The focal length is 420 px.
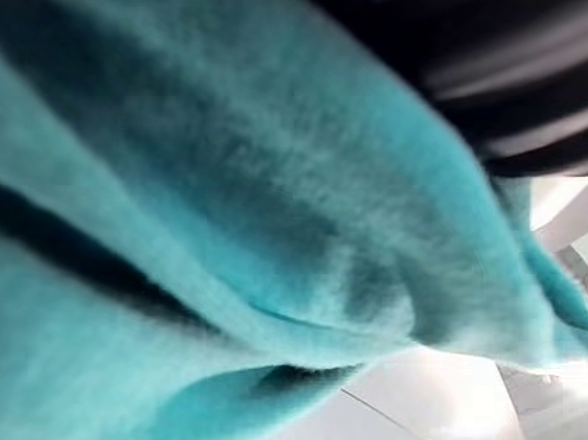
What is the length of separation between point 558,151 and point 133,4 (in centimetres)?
6.4

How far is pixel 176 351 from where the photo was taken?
6.0 cm

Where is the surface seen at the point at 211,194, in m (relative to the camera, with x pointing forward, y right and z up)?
(0.062, -0.012, 0.004)

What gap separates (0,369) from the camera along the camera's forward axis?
4.4 centimetres

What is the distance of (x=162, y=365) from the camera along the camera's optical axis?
0.059 m

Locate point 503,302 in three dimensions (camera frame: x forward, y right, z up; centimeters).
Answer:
(6.4, 3.3, -1.3)

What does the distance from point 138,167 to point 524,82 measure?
0.179 feet

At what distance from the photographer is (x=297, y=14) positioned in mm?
54

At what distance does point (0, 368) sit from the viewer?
0.145 feet

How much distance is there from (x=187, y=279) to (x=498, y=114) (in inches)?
2.04

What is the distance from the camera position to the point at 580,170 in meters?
0.067

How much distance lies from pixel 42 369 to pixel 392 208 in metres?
0.049

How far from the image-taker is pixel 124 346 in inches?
2.21

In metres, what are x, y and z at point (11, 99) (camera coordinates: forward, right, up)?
(0.054, -0.034, 0.014)

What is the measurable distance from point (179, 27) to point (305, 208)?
0.091 ft

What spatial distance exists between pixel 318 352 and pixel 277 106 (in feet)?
0.126

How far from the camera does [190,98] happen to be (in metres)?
0.057

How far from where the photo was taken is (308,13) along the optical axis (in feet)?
0.177
